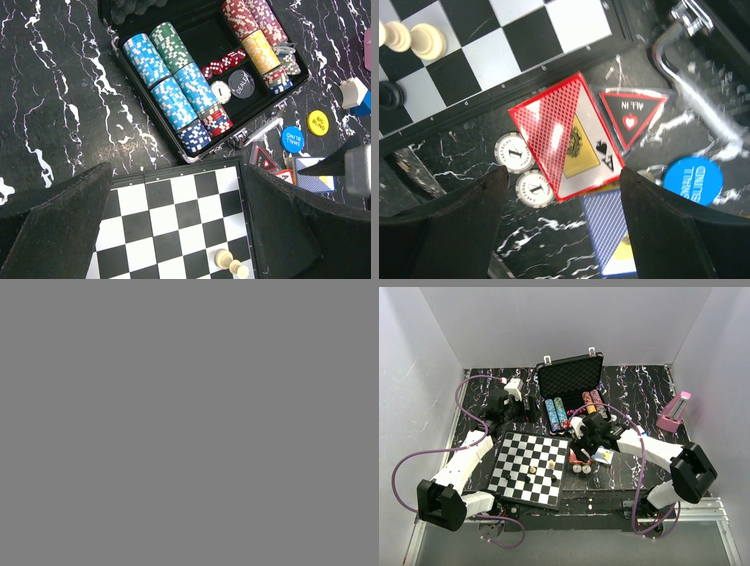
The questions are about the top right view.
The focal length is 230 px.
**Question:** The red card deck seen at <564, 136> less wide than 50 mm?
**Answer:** No.

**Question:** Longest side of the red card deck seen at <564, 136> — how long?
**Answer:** 9.2 cm.

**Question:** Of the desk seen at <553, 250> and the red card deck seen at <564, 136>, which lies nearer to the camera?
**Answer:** The red card deck.

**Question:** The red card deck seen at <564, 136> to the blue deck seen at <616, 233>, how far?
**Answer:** 10.0 cm.

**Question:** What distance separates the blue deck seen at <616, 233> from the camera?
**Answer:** 20.3 cm.

